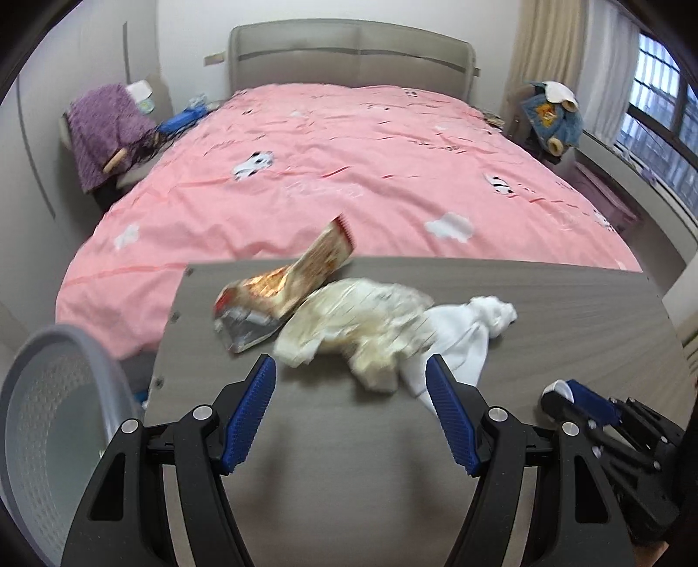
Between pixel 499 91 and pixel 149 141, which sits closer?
pixel 149 141

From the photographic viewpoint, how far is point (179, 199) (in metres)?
0.414

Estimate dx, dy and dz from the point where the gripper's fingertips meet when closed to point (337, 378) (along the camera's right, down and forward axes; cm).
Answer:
(-0.8, 1.7, 3.8)

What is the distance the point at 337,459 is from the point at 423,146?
714 millimetres

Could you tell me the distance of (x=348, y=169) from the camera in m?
0.474

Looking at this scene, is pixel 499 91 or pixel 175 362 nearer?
pixel 175 362

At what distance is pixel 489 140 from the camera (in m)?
0.881

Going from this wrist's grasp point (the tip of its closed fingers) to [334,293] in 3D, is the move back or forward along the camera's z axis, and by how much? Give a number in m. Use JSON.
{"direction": "forward", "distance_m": 0.031}

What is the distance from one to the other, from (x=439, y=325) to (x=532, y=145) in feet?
5.873

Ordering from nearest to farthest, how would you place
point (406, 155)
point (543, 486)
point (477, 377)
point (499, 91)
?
point (543, 486) < point (477, 377) < point (406, 155) < point (499, 91)

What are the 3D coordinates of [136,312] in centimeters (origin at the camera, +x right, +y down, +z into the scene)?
(-29.9, 2.1, 28.7)

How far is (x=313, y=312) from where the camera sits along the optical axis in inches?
6.16

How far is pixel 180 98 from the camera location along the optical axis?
1418 millimetres

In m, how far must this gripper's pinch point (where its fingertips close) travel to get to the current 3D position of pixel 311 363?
0.051

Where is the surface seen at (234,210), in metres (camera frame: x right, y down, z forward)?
(-0.192, -0.145, 0.398)

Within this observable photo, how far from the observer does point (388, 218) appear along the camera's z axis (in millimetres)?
403

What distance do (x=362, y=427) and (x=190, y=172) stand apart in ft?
2.145

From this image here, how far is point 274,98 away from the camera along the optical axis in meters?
1.093

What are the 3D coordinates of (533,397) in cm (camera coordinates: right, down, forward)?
(14.1, 7.7, 16.1)

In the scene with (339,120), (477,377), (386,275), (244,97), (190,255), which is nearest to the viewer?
(477,377)

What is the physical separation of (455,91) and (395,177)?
6.426ft

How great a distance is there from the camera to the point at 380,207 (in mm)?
418

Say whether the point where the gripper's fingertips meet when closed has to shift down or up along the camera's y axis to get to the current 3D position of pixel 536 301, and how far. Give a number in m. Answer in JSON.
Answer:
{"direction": "up", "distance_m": 0.031}

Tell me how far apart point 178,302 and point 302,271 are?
116mm

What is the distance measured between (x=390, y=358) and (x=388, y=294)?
0.039 meters

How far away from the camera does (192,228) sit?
1.182 feet
